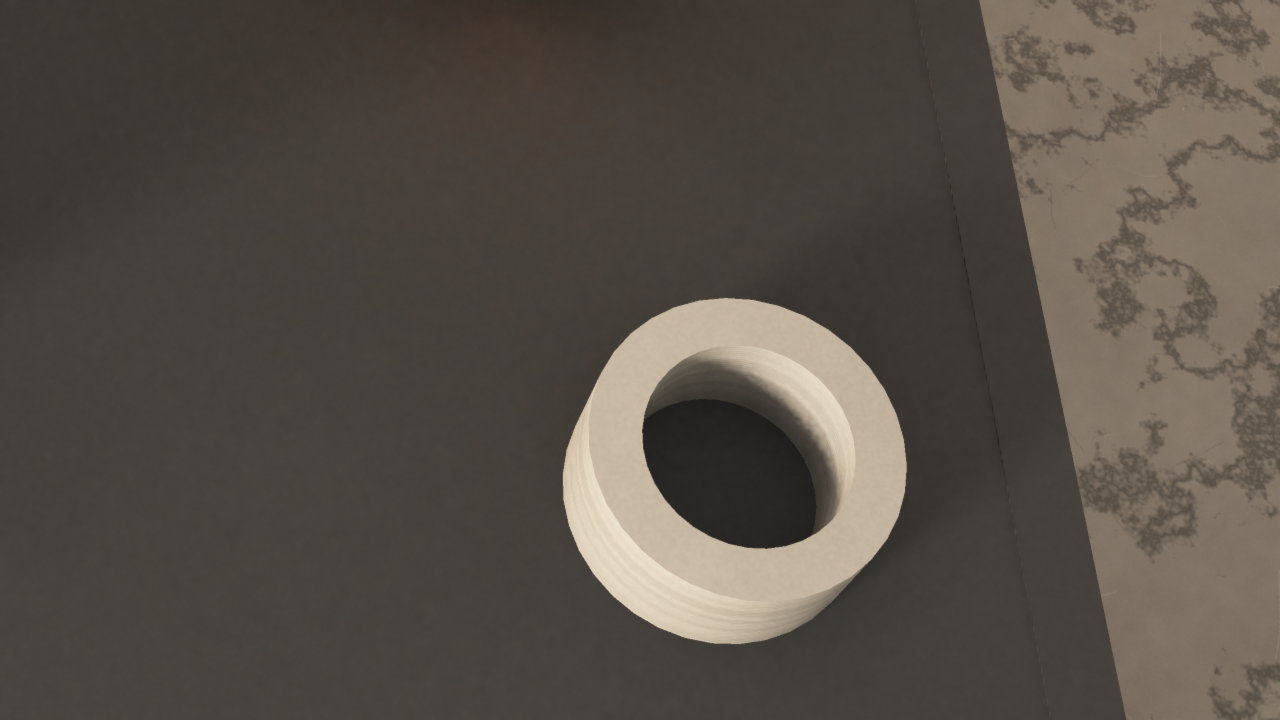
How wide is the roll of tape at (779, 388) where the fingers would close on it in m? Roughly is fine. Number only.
0.05

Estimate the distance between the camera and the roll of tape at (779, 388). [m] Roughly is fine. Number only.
0.31

